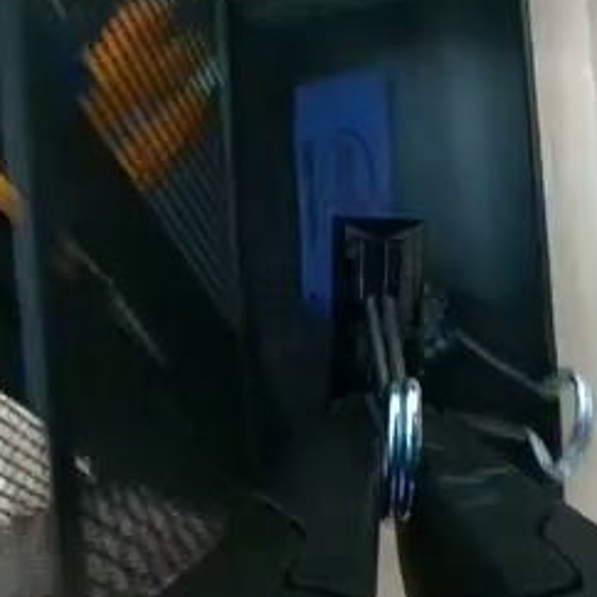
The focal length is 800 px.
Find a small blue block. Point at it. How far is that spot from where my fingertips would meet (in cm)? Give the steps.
Where the fingertips would meet: pixel (387, 436), depth ≈ 11.0 cm
Small blue block: pixel (344, 139), depth ≈ 17.3 cm
Ahead = object depth - fingertip depth = 17.3 - 11.0 = 6.3 cm
Right of the fingertips ≈ -0.3 cm
Down from the fingertips ≈ -5.3 cm
Straight-line distance = √(ahead² + right² + down²) = √(6.3² + (-0.3)² + (-5.3)²) = 8.2 cm
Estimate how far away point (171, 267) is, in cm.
13.0
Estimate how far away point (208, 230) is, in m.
0.150
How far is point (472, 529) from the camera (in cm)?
6.9
